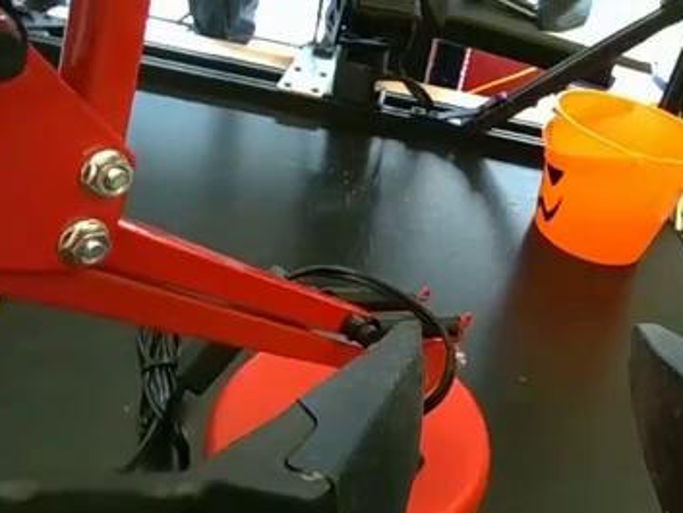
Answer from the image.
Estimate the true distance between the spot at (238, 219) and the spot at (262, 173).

Roughly 8.1 cm.

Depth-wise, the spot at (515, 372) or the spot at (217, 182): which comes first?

The spot at (515, 372).

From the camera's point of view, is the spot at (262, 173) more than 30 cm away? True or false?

True.

